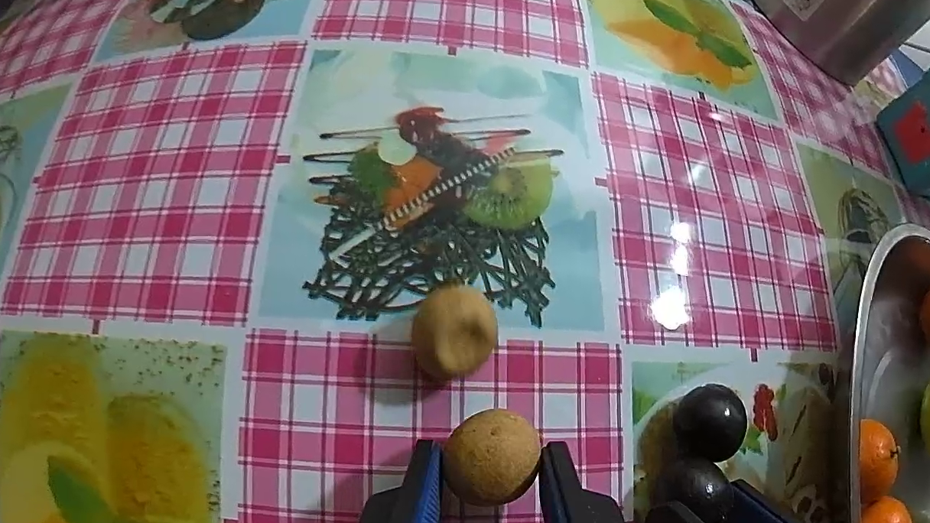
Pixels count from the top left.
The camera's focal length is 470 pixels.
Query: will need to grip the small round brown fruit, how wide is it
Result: 2.5 cm
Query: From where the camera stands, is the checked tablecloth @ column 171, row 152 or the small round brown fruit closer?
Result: The small round brown fruit
